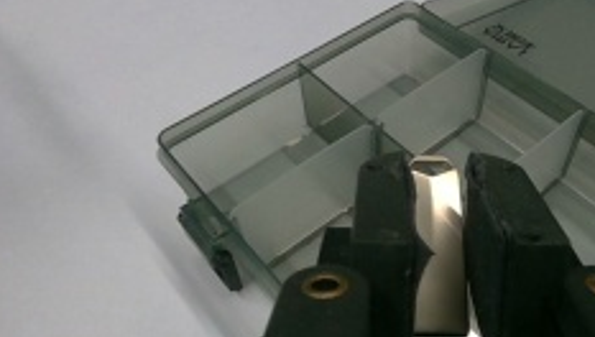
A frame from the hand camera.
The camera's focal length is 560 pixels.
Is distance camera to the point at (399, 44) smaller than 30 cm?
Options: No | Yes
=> Yes
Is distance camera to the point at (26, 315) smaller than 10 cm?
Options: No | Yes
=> No
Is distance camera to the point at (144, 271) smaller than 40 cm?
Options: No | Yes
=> Yes
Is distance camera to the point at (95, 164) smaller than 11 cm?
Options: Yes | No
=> No
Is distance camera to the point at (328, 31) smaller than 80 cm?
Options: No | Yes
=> Yes
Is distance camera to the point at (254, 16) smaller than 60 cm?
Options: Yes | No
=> Yes
